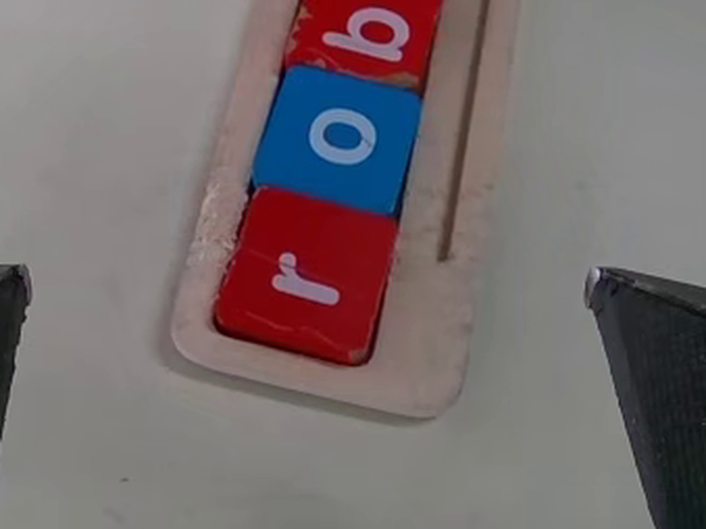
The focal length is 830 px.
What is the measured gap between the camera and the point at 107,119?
0.180 meters

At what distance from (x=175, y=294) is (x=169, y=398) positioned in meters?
0.022

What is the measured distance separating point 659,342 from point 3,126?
0.474ft

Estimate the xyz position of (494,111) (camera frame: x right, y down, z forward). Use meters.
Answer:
(0.031, -0.034, 0.188)

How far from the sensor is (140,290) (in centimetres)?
16.6

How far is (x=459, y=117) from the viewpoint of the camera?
187mm

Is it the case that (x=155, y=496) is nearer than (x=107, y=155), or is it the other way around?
(x=155, y=496)

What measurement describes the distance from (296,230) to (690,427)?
0.095 meters

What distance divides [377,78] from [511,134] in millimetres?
32

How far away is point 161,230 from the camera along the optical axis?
6.74 inches

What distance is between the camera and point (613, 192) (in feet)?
0.609

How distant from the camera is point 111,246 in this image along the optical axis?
168mm

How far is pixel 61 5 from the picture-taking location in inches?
7.48

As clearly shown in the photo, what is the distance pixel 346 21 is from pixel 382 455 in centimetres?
9.6

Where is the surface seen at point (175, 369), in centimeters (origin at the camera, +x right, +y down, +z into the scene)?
(-3.5, 2.1, 16.1)

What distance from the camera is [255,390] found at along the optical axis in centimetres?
16.1

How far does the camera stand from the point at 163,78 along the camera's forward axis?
0.186m

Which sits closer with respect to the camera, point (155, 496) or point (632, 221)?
point (155, 496)

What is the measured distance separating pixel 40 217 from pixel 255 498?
0.074 meters

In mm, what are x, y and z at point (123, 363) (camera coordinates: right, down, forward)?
(-45, 20, 159)
